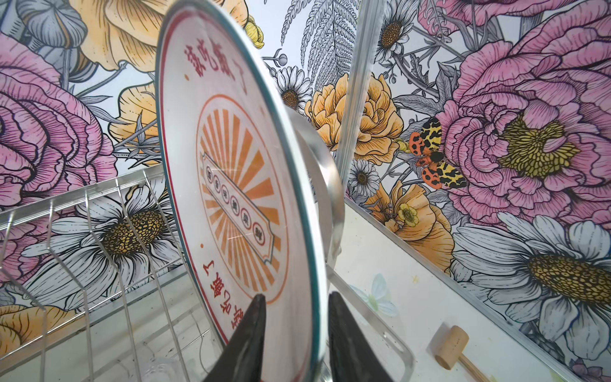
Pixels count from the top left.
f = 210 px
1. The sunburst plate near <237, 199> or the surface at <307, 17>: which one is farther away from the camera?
the surface at <307, 17>
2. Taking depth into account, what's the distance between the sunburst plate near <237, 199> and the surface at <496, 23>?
19.2 inches
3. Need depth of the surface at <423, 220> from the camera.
22.4 inches
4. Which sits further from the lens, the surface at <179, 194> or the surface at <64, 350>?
the surface at <64, 350>
